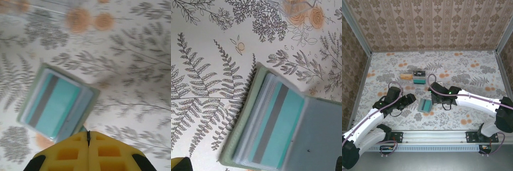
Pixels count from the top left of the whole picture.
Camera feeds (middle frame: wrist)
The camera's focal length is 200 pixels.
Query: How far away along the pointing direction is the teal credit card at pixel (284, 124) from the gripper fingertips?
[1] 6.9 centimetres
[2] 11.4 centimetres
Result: [2]
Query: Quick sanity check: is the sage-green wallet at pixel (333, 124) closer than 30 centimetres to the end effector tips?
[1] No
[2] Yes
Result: [2]
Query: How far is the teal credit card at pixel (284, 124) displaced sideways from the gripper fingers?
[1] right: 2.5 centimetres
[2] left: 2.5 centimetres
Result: [1]
